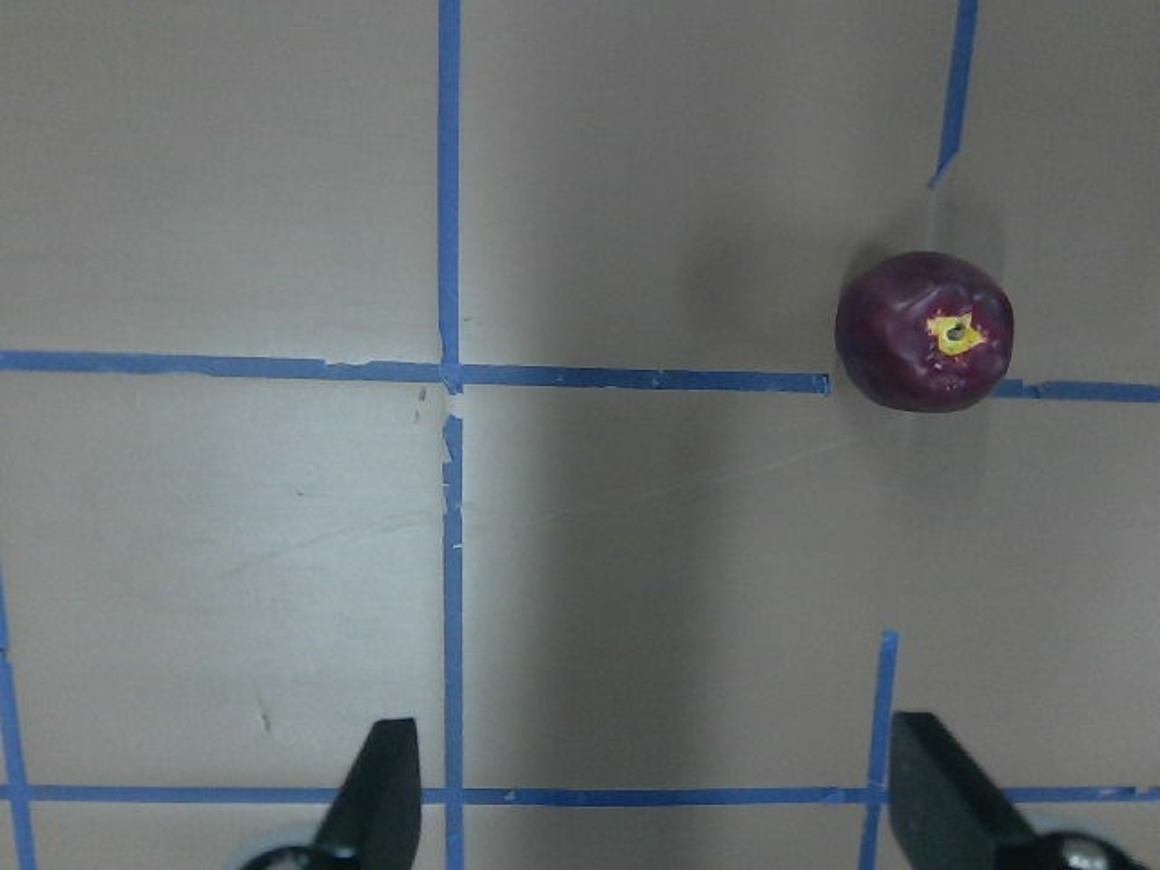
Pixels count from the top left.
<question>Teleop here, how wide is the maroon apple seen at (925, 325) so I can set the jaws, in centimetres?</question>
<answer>Around 7.4 centimetres across.</answer>
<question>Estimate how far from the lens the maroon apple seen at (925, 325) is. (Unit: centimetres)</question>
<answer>35.5 centimetres or so.</answer>
